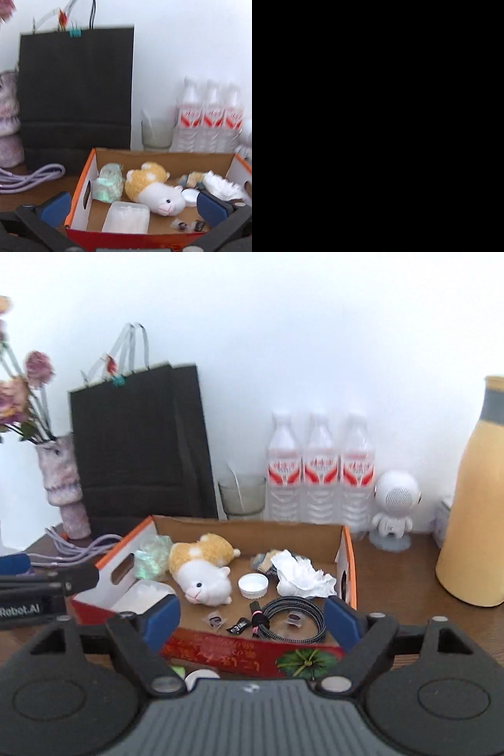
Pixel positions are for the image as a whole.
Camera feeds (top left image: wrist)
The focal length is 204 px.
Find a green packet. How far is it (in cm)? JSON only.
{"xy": [108, 182], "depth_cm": 34.7}
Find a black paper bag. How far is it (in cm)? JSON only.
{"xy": [75, 89], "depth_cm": 38.5}
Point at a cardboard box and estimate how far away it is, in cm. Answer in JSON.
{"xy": [82, 178], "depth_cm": 32.2}
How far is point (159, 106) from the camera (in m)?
0.518
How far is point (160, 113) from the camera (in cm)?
52.4
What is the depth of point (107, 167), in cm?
36.1
